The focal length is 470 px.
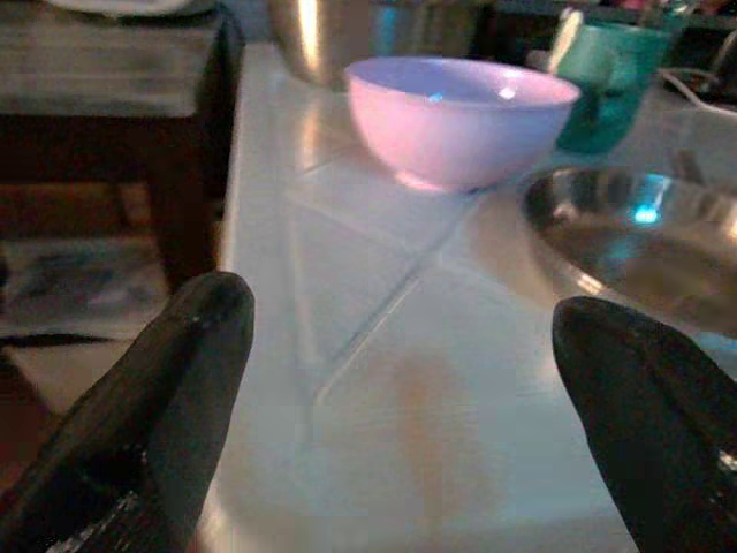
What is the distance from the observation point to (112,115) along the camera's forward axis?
415 mm

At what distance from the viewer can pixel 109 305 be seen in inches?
33.20

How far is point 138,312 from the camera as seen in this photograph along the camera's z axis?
836mm

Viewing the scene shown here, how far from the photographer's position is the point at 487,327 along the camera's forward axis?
0.643 ft

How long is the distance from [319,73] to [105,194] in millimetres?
625

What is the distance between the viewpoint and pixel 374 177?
0.310m

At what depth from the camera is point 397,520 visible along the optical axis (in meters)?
0.129

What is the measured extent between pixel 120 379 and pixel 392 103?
0.710 ft

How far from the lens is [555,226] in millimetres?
257

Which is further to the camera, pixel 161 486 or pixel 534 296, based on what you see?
pixel 534 296

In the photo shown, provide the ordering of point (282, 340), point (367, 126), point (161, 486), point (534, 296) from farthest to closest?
point (367, 126) → point (534, 296) → point (282, 340) → point (161, 486)

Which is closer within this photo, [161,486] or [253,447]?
[161,486]

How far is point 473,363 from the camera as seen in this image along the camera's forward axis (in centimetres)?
17.8

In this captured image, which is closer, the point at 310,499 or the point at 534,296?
the point at 310,499

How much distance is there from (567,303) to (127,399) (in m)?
0.082

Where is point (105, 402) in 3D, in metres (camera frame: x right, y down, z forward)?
(-0.035, 0.016, 0.062)

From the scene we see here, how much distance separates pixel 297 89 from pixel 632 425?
1.550 feet

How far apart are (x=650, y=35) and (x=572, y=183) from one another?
14.6 cm

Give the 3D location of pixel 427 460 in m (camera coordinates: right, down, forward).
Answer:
(0.017, 0.056, 0.143)

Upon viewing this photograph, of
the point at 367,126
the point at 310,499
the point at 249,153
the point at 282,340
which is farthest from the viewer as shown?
the point at 249,153

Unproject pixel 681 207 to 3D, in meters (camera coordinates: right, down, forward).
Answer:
(0.175, -0.039, 0.263)

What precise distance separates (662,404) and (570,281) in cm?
12.5

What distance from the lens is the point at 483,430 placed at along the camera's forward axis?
15.4cm
